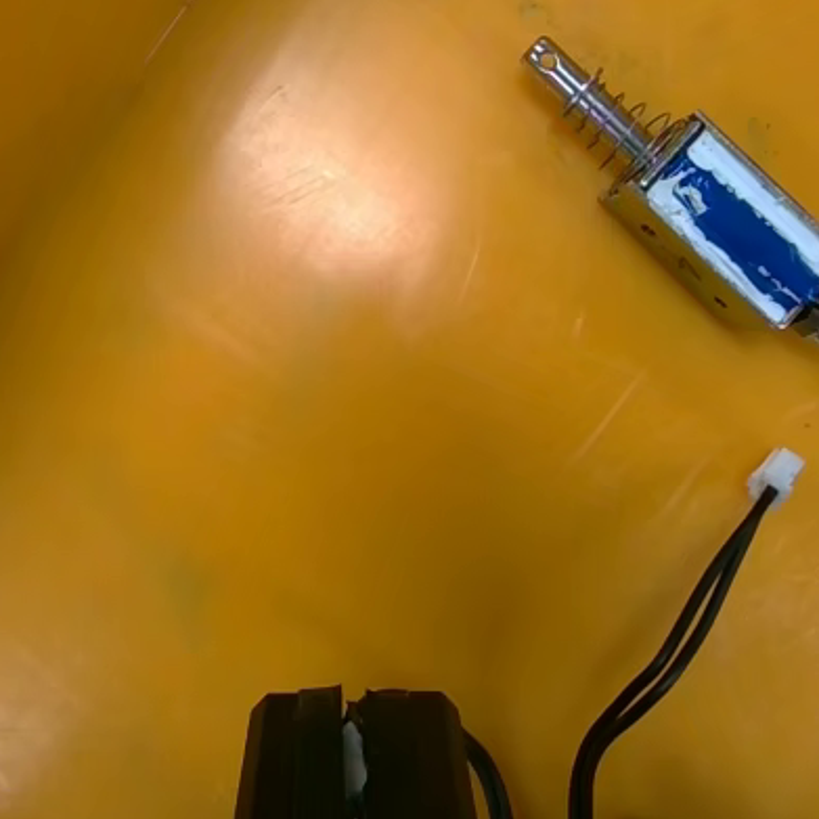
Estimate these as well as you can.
the blue label located at (725,223) tip-to-tip length: 2.7 cm
the blue label located at (725,223) range from camera: 11.3 cm
